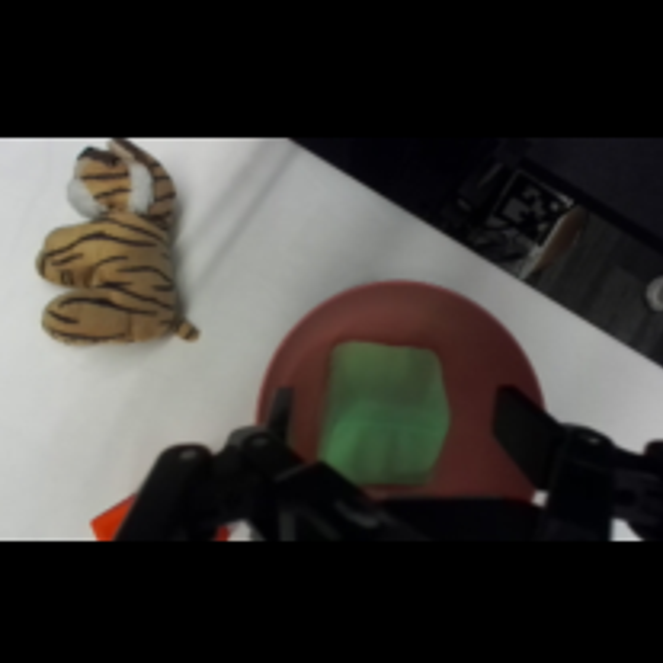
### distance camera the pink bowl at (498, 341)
0.240 m

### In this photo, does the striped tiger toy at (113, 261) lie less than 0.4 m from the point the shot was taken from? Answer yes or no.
yes

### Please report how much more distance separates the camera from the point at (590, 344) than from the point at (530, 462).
0.172 m

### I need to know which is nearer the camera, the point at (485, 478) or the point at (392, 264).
the point at (485, 478)

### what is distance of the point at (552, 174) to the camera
0.300 m

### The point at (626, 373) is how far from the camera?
0.303 m

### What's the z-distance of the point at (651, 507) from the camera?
0.108 m

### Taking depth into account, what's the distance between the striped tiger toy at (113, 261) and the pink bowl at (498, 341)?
0.237 m

